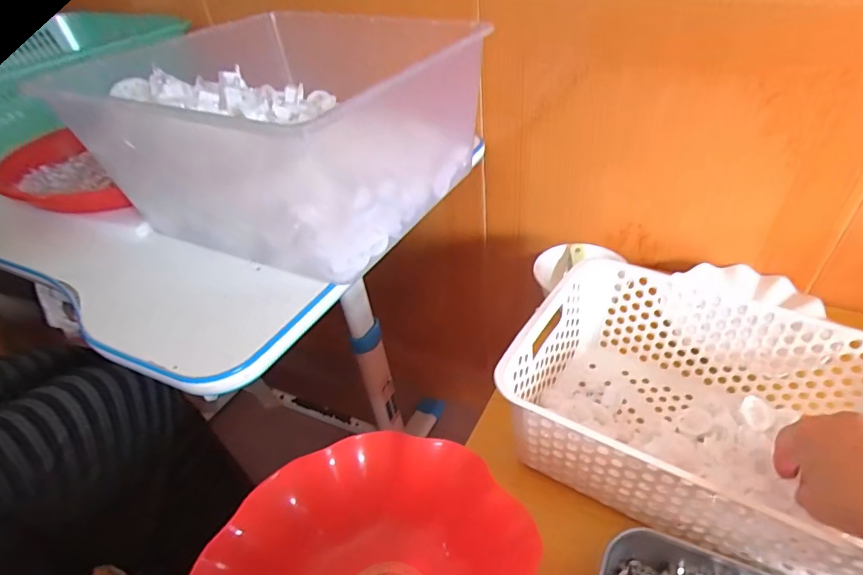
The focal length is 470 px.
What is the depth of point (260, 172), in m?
0.395
